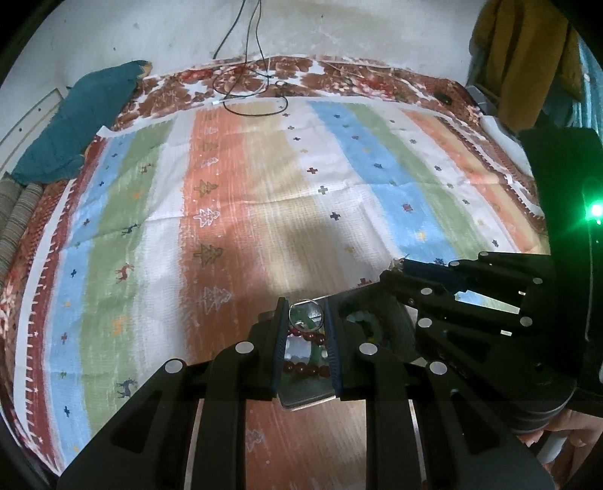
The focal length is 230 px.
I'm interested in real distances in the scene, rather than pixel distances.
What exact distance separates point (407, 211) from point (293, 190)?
0.655 ft

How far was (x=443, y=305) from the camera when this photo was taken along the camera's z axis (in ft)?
0.330

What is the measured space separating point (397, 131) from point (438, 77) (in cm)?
75.7

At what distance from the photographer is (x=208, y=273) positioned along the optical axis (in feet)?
0.892

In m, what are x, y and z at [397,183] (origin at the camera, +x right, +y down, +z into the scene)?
(0.176, -0.125, 0.408)

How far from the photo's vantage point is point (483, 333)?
7.3cm

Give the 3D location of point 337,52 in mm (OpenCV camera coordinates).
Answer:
(136, -851, 728)

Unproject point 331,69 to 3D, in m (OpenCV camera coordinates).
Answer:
(0.100, -0.702, 0.708)

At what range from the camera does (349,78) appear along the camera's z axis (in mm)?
708

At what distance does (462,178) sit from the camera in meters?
0.472

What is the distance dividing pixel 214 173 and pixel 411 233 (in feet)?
1.158

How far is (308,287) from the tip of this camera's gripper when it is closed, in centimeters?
15.4

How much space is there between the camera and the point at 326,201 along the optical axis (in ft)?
1.197

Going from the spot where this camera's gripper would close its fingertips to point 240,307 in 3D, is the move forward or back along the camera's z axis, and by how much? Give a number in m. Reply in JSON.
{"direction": "forward", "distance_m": 0.123}

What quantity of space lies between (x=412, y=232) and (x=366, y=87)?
69.1 cm

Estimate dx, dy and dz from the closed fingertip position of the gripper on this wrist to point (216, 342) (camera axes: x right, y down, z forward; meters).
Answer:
(-0.096, 0.066, 0.093)

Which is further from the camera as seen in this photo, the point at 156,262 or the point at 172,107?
the point at 172,107

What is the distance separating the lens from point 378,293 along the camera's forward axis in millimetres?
243

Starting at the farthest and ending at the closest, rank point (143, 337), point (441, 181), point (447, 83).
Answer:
point (447, 83) → point (441, 181) → point (143, 337)

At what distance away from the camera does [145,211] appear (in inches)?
12.46

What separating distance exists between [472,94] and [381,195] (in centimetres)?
116.3

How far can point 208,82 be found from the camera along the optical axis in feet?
1.968

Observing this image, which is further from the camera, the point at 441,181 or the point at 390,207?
the point at 441,181

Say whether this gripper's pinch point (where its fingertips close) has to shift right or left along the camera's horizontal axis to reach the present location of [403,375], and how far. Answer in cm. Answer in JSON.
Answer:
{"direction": "right", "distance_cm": 3.2}

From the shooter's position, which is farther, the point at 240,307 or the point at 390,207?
the point at 390,207

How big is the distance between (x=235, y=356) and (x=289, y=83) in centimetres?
83.3

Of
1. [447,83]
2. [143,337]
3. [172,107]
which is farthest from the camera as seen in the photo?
[447,83]
